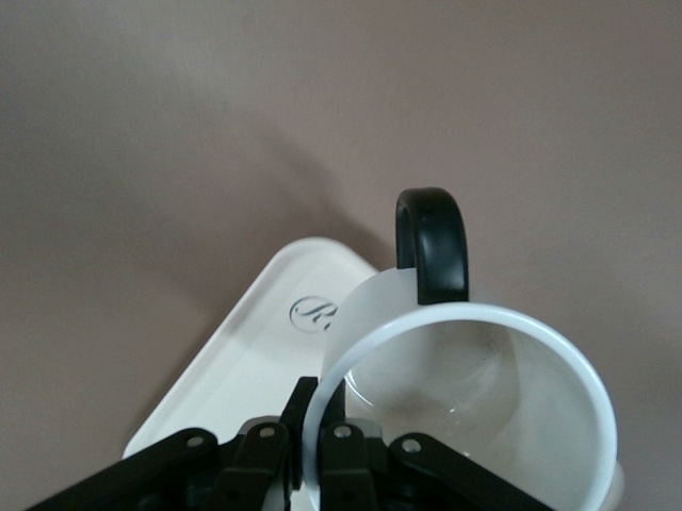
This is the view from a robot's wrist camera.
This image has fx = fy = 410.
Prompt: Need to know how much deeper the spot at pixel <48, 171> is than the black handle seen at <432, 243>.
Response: 11.4 centimeters

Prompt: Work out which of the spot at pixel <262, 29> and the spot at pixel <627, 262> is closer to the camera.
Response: the spot at pixel <262, 29>

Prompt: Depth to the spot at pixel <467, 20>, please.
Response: 24.4 centimeters

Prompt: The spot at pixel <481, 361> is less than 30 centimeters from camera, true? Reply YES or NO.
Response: YES

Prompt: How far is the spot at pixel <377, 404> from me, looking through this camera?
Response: 21.2 centimeters

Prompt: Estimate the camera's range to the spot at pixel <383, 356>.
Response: 20.6 centimeters

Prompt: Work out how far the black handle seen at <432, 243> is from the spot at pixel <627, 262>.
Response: 22.1 centimeters

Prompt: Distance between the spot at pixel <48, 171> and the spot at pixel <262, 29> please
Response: 15.1 centimeters

